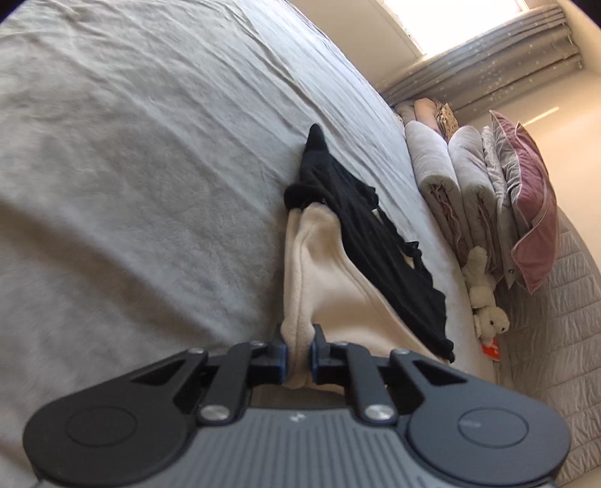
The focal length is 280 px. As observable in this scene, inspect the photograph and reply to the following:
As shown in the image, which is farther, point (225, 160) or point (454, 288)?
point (454, 288)

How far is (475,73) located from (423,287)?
7.965 ft

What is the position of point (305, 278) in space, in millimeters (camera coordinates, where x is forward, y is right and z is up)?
(178, 6, -9)

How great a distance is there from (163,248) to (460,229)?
0.961 m

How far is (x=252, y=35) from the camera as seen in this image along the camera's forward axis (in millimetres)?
368

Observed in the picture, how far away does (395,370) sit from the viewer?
0.281 feet

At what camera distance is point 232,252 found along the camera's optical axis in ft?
0.598

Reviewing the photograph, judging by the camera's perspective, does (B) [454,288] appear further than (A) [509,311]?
No

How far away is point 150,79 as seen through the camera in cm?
17.1

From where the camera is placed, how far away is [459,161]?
859 millimetres

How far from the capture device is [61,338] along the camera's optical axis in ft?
0.283

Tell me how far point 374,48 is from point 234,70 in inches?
89.97

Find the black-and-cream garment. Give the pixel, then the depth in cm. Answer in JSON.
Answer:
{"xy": [331, 255], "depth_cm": 21.4}

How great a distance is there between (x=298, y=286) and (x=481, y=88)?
273.2 cm

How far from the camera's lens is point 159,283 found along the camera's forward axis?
135 mm

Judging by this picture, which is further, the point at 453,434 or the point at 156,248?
the point at 156,248

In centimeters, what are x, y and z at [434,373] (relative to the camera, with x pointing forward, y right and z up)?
(7.8, 4.5, -3.5)

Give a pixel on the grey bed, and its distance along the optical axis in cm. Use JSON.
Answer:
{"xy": [132, 169], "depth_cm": 14.2}

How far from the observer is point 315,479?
4.1 centimetres
